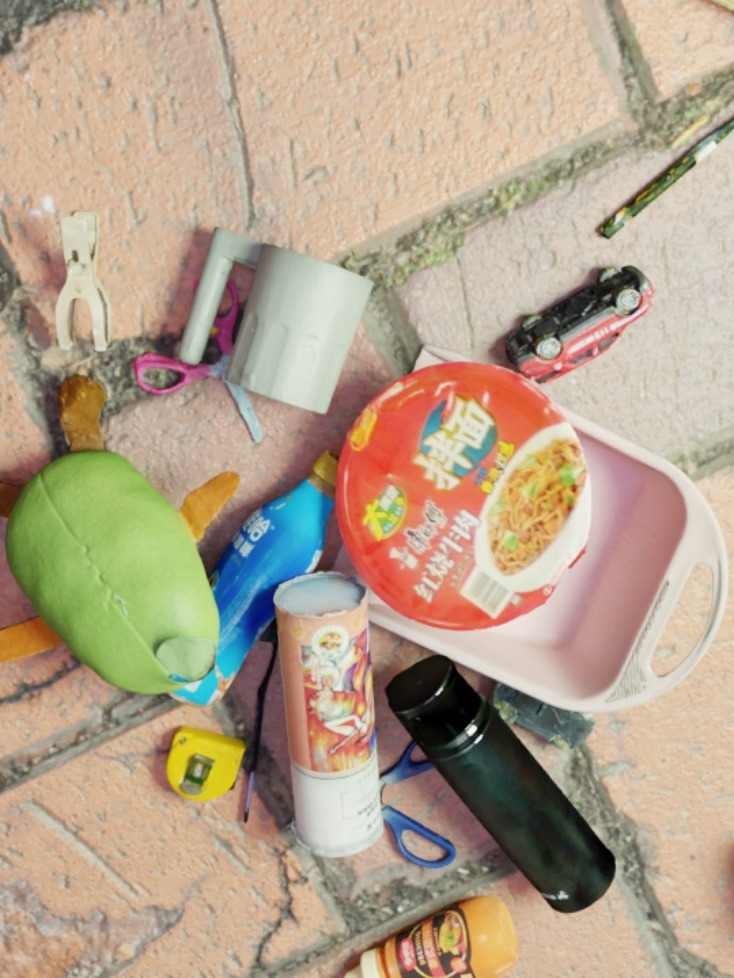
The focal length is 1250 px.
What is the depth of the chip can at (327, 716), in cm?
94.8
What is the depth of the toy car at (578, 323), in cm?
94.5
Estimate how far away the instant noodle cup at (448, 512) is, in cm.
90.8
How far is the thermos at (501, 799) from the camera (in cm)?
99.7
